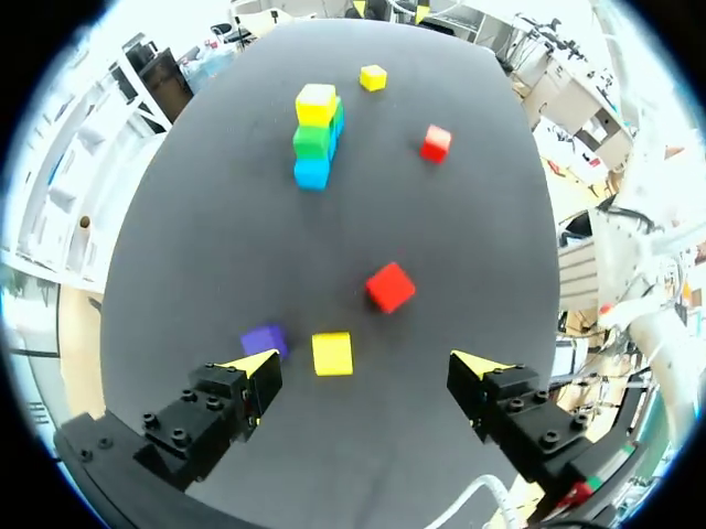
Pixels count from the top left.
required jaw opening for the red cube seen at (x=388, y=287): 0.035 m
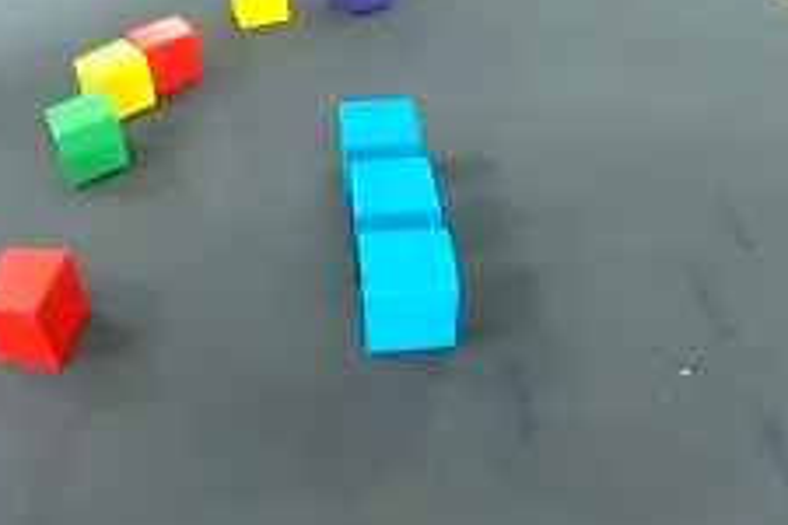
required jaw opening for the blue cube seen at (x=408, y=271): 0.029 m
